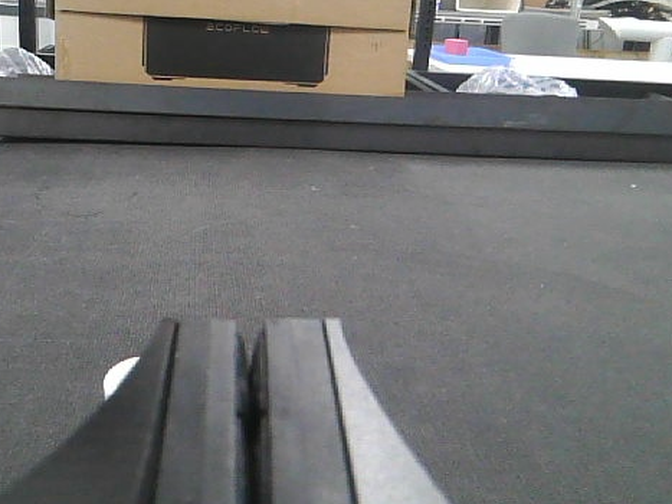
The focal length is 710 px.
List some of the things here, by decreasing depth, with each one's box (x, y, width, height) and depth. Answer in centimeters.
clear plastic bag: [456, 66, 121, 32]; 137.6 cm
white round object: [102, 357, 38, 42]; 37.1 cm

